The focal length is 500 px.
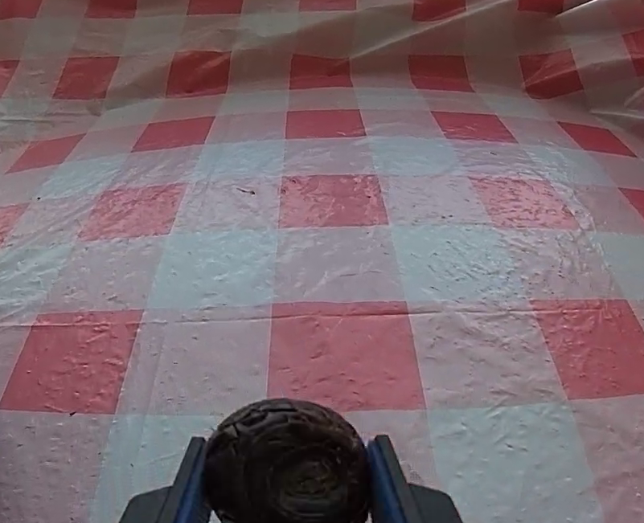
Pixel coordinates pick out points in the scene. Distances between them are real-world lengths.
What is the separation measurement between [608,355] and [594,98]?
0.33m

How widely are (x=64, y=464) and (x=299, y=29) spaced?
0.43 metres

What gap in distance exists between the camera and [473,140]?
34.1 cm

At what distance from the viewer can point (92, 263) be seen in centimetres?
23.9

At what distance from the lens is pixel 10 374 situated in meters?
0.18

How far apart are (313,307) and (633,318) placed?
0.500 ft

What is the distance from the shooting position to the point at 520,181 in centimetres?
29.5

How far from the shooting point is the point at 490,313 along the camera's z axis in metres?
0.20

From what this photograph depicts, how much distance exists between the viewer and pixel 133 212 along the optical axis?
0.902 feet

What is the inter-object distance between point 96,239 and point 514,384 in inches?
8.77

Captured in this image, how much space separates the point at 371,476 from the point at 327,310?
10.4cm

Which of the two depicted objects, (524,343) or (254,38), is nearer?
(524,343)

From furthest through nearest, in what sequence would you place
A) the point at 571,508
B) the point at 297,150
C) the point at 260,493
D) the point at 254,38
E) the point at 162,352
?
1. the point at 254,38
2. the point at 297,150
3. the point at 162,352
4. the point at 571,508
5. the point at 260,493

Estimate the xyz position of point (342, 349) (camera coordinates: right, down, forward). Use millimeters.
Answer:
(8, 34, 191)

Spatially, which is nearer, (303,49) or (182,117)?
(182,117)

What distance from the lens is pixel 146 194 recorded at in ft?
0.95

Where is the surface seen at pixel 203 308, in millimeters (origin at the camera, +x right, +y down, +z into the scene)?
(-51, 20, 210)

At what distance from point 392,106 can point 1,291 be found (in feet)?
1.04

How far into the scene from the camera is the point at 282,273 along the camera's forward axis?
0.23 m

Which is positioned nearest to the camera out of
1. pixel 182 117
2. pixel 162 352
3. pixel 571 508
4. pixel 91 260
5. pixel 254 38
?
pixel 571 508

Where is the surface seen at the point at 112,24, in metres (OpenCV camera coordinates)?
(-0.212, -0.257, 0.447)

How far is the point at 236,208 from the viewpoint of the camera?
27.2 cm

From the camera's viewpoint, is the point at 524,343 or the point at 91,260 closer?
the point at 524,343
